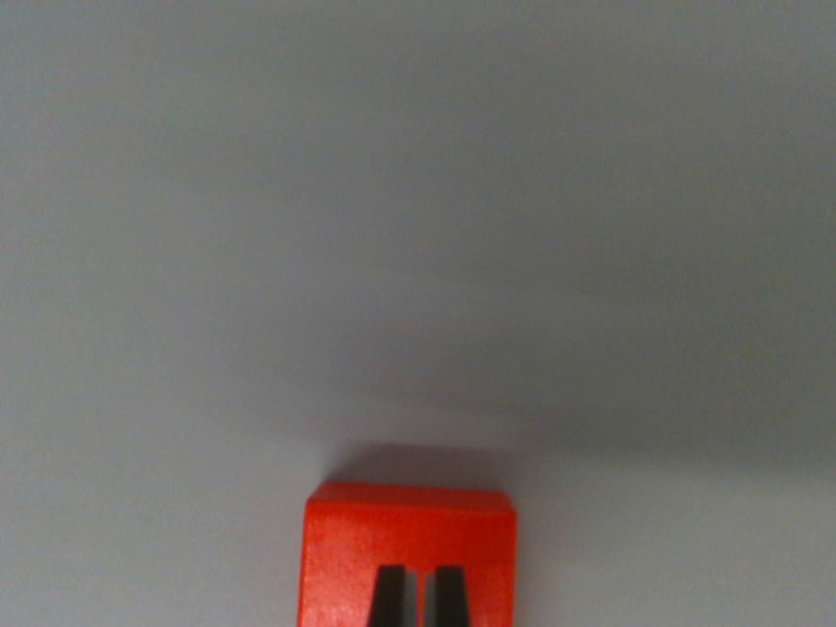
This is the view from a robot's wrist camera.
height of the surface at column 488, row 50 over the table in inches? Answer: 0.0 inches
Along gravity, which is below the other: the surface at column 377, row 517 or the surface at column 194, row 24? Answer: The surface at column 194, row 24
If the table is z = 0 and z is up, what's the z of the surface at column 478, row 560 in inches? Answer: 0.9 inches
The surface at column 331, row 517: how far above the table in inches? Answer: 0.9 inches
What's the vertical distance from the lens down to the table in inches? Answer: 7.4 inches
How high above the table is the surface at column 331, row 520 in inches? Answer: 0.9 inches
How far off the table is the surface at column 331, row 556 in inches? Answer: 0.9 inches
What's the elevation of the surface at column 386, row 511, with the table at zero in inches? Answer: 0.9 inches
